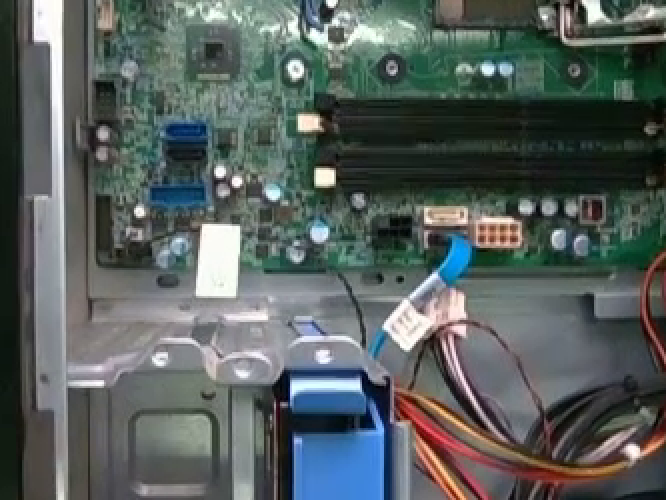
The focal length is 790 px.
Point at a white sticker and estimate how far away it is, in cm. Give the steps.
Location: (215, 261)
Endpoints: (216, 299), (220, 224)
Size in the image = sqrt((220 - 216)^2 + (299 - 224)^2) = 75 px
Physical size: about 2.6 cm
Depth = focal length * physical size / size in the image = 790 * 2.6 / 75 = 27.4 cm
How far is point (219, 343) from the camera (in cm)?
19.8
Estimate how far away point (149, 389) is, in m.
0.330
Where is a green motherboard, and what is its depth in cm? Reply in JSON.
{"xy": [393, 35], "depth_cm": 31.8}
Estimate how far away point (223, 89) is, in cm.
31.5
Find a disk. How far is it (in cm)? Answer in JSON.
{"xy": [333, 457], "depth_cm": 17.8}
